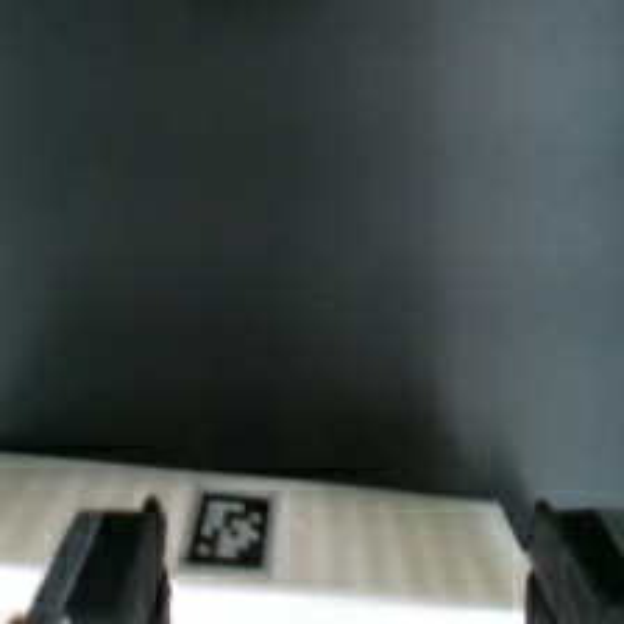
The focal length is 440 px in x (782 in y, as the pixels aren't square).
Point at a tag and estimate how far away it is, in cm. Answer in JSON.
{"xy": [238, 525], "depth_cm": 12.2}
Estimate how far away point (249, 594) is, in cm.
10.7
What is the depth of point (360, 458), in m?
0.138
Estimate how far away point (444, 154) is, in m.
0.126
